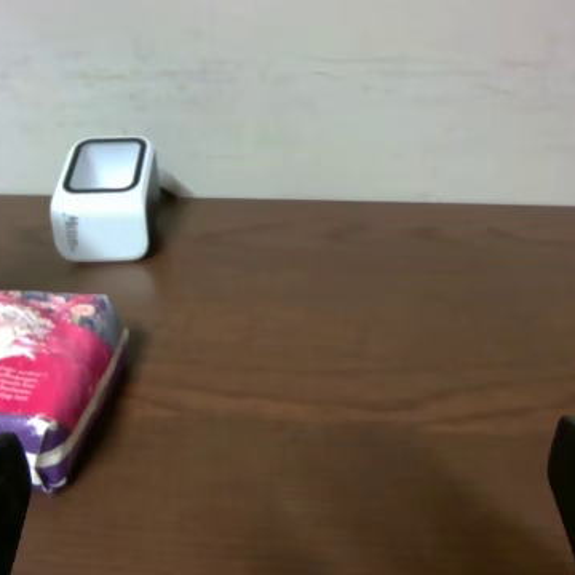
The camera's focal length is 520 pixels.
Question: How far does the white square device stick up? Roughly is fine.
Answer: 85 millimetres

